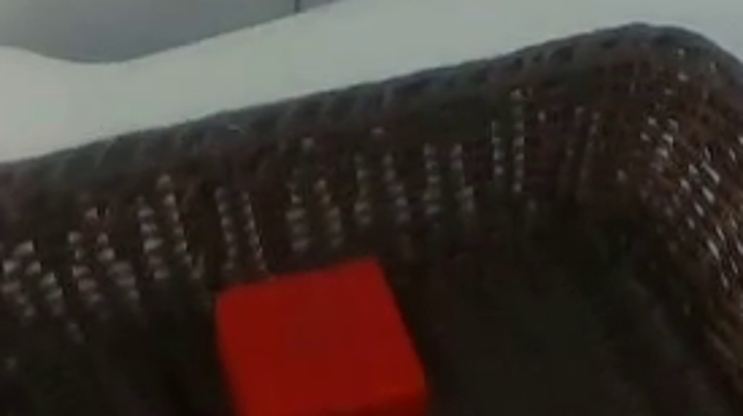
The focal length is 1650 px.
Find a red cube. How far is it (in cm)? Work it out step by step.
Pixel: (322, 371)
Edge pixels: (233, 407), (417, 363)
Apparent size = sqrt((417 - 233)**2 + (407 - 363)**2) = 189 px
Actual size ~ 5.2 cm
Depth = focal length * actual size / apparent size = 1650 * 5.2 / 189 = 45.4 cm
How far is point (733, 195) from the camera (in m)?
0.53
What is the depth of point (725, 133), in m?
0.54
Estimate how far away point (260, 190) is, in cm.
51.4
